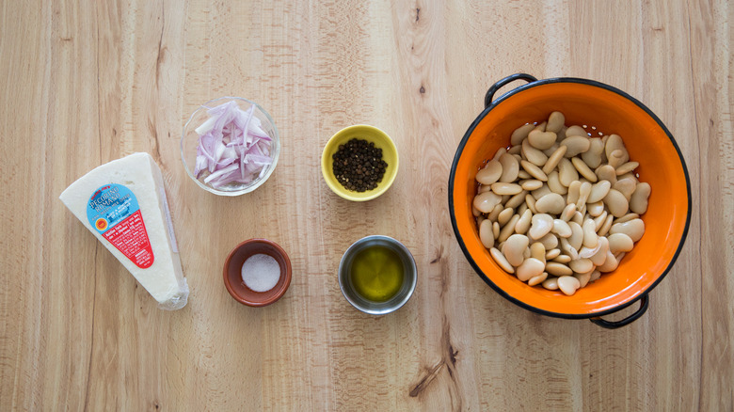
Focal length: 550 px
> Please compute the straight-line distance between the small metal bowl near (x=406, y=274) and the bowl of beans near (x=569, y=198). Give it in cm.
17.3 cm
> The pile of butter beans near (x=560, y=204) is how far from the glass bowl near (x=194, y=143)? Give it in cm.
36.9 cm
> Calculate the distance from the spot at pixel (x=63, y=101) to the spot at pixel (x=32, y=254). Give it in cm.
16.4 cm
